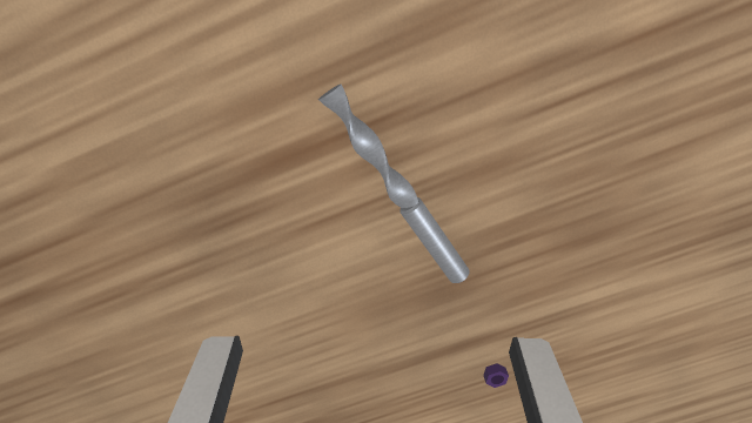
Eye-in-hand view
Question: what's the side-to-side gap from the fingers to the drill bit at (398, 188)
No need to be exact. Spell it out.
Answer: right by eight millimetres

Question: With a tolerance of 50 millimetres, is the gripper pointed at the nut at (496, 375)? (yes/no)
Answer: no

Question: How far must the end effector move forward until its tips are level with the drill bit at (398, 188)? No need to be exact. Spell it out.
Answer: sixty-four millimetres

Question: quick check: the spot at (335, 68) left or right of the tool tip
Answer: left

